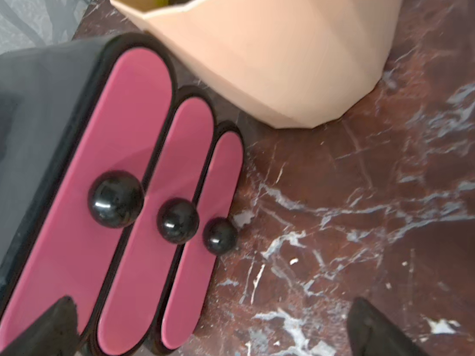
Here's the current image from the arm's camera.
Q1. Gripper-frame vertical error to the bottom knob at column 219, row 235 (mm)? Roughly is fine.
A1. down by 82 millimeters

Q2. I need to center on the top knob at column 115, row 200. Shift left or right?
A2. left

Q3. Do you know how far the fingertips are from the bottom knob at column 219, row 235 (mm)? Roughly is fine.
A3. ~146 millimeters

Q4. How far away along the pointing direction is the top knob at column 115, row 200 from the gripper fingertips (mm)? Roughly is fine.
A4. ~64 millimeters

